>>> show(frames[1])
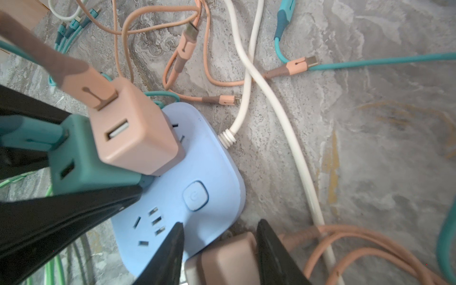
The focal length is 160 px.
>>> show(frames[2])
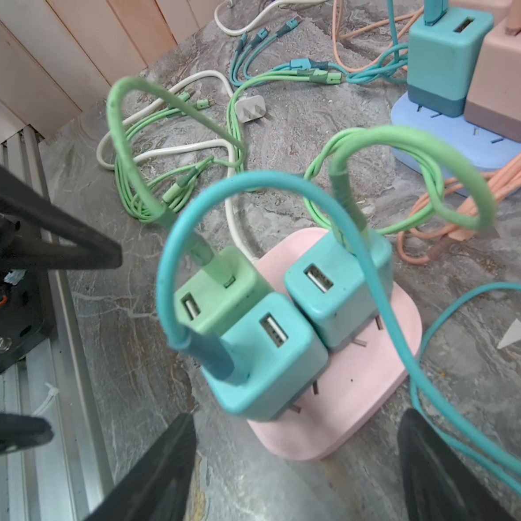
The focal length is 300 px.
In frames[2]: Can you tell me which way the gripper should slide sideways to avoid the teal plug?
Left
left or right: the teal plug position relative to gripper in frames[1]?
Left
